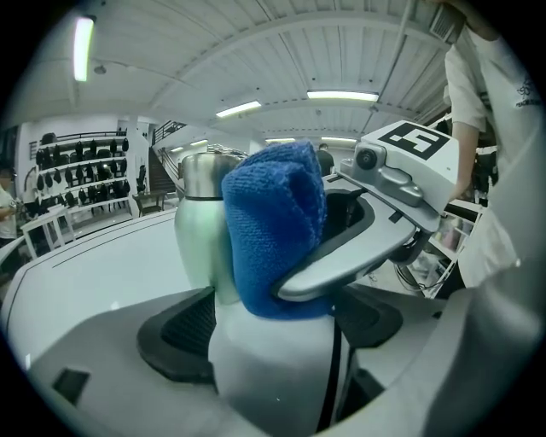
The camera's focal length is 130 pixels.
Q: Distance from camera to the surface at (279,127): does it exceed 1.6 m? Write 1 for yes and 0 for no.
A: 1
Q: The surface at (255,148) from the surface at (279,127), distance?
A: 1.15 m
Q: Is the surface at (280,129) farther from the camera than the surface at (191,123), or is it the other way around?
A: the surface at (280,129)
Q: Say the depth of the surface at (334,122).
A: 2.93 m
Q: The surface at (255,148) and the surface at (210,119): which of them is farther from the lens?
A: the surface at (255,148)
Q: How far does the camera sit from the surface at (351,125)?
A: 2.87 m
